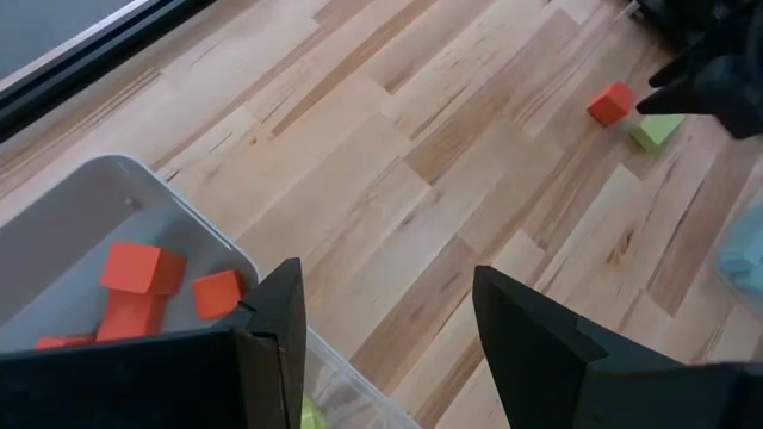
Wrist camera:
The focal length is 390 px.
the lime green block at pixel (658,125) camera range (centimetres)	42.5
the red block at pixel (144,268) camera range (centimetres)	24.8
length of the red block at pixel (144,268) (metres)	0.054
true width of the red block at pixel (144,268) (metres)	0.030
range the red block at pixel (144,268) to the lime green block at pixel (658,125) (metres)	0.512
